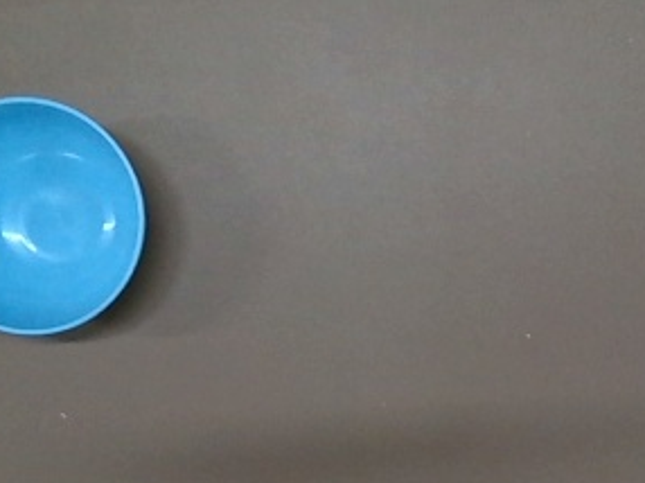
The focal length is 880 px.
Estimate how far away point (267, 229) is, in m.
0.548
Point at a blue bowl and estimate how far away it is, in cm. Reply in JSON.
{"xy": [30, 215], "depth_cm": 53.7}
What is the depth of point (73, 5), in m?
0.533
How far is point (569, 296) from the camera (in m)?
0.552
